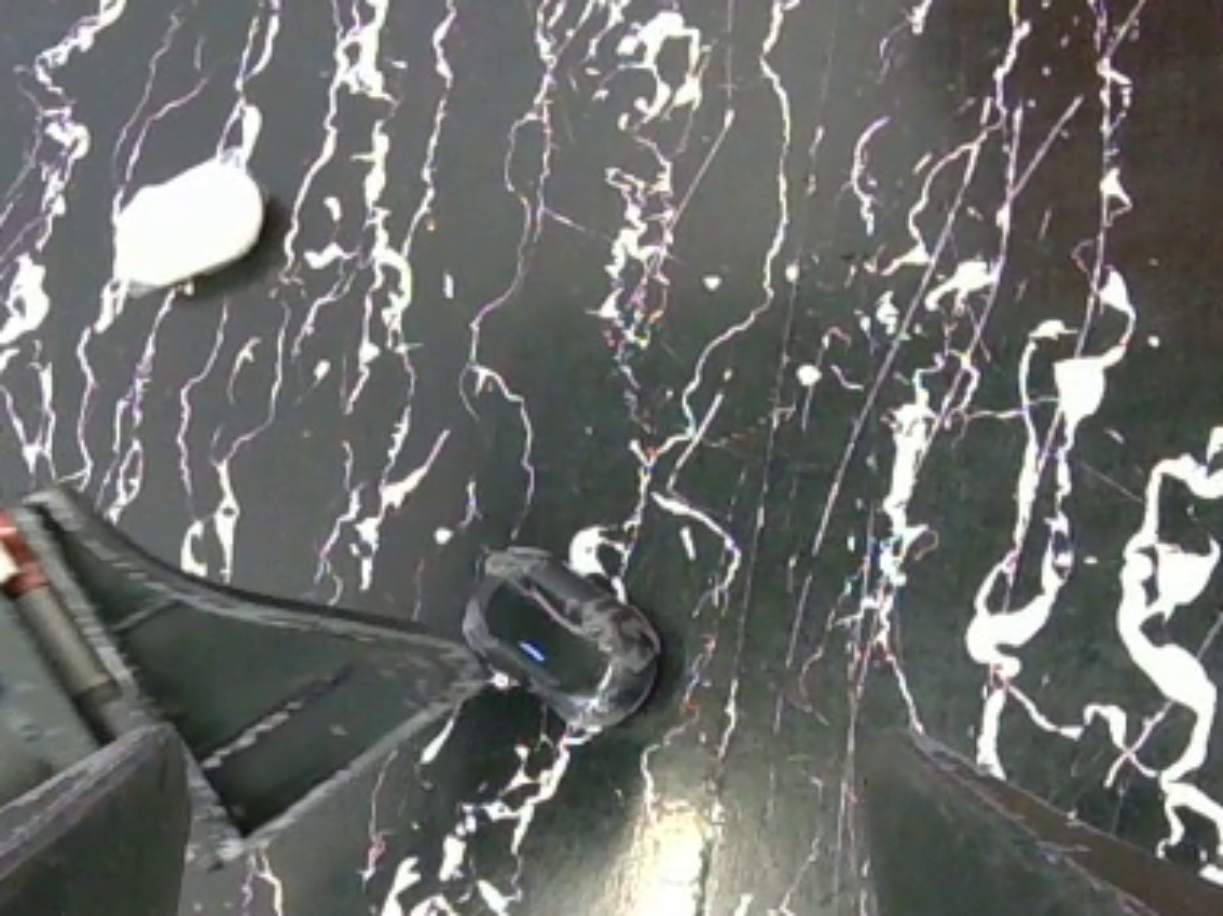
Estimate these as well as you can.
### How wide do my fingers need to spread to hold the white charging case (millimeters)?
43 millimeters.

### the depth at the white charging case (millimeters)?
507 millimeters.

